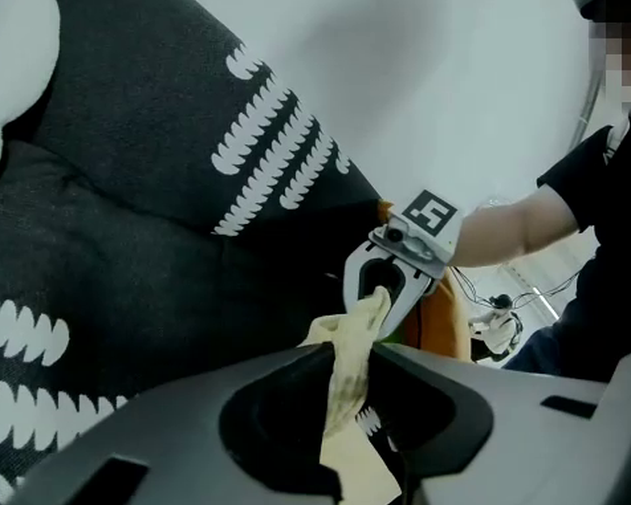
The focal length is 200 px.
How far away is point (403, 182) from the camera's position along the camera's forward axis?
583mm

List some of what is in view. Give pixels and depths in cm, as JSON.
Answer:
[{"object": "shorts", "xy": [353, 358], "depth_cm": 10.1}]

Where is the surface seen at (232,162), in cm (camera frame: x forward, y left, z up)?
(29.5, 13.4, 14.0)

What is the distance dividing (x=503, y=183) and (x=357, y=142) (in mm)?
1053

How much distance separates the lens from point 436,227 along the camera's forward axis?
20.4cm

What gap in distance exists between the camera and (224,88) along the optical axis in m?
0.23

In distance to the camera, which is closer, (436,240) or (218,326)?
(436,240)

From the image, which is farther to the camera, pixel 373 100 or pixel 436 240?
pixel 373 100

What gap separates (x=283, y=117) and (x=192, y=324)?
332 mm

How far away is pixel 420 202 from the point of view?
0.22 m

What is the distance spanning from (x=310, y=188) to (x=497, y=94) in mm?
739

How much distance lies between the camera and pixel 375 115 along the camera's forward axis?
392mm

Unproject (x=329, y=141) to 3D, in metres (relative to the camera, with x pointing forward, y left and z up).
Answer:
(0.376, -0.023, 0.227)

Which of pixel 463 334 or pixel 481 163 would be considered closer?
pixel 463 334

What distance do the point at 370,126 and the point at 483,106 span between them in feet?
1.50

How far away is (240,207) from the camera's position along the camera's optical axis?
1.125 feet

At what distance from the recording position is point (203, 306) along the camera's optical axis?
0.844 ft

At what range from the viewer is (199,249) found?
312 mm
